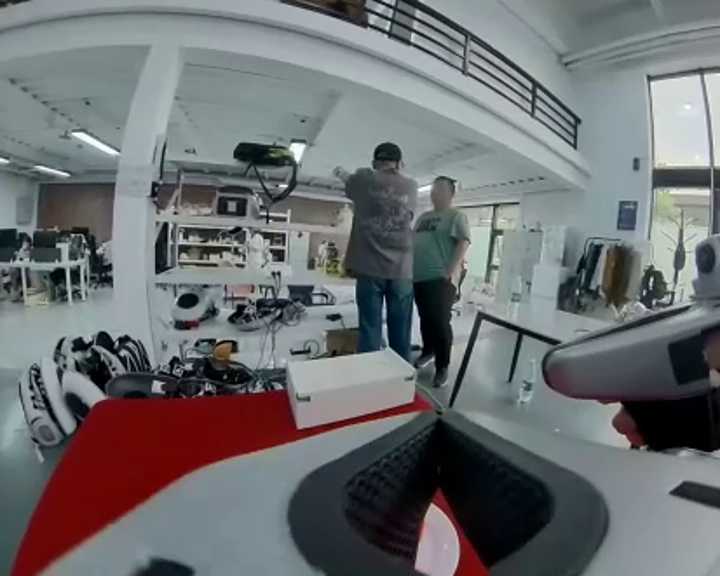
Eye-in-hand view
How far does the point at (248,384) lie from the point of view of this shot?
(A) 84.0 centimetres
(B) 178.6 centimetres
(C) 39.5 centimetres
B
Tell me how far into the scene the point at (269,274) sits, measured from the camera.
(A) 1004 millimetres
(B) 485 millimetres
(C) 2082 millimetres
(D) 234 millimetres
C
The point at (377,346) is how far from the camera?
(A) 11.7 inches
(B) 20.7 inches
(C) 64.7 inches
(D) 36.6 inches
C
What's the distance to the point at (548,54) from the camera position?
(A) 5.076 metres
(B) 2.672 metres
B
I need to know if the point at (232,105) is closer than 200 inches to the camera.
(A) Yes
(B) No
A
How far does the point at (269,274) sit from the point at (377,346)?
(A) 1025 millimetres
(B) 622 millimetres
A
